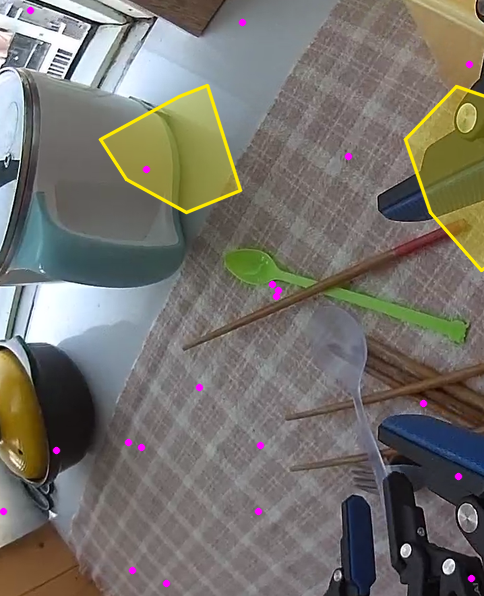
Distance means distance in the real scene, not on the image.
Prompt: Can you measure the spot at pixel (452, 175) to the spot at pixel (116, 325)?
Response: about 36.2 cm

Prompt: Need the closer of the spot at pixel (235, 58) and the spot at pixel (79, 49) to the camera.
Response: the spot at pixel (235, 58)

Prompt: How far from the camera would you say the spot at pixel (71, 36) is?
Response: about 36.5 cm

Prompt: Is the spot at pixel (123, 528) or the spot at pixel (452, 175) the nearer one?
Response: the spot at pixel (452, 175)

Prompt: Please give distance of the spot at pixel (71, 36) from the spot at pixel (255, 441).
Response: about 45.2 cm

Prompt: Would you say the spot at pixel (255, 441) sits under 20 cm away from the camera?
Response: nope

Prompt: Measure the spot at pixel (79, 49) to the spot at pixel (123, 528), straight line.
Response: about 55.0 cm

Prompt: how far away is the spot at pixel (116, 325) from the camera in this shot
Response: about 39.5 cm

